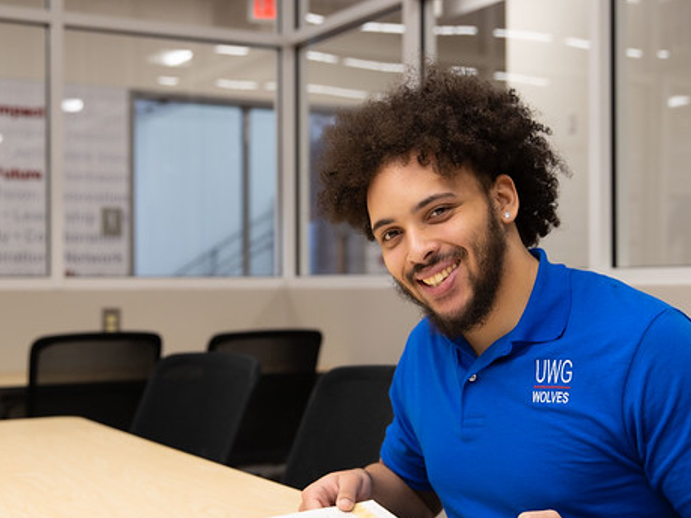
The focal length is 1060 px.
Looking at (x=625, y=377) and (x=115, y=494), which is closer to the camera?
(x=625, y=377)

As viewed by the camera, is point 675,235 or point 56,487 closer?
point 56,487

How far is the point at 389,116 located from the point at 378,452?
0.75 metres

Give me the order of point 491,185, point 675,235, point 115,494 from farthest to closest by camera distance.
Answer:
point 675,235 → point 115,494 → point 491,185

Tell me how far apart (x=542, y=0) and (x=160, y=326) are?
2427mm

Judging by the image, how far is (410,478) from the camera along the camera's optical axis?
5.56 feet

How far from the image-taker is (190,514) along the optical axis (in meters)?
1.73

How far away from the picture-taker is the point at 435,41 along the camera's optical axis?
14.9 feet

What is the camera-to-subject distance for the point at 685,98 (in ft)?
11.0

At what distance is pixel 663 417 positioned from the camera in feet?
4.11

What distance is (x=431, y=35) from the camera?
4.57m

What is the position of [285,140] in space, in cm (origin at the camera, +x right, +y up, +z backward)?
(-32, 63, -566)

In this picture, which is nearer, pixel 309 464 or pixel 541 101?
pixel 309 464

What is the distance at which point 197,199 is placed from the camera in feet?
17.8

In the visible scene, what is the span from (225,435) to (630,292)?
1.32 meters

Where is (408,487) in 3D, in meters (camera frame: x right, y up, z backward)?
(0.10, -0.37, -1.70)

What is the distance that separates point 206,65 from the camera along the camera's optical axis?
18.0ft

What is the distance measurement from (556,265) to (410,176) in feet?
0.81

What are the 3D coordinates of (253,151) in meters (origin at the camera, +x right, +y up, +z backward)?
(-0.48, 0.57, -5.61)

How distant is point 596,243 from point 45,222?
2.73 m

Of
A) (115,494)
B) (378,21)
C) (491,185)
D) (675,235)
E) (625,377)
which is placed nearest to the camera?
(625,377)

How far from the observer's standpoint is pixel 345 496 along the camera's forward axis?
1.52m

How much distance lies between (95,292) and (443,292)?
385 cm
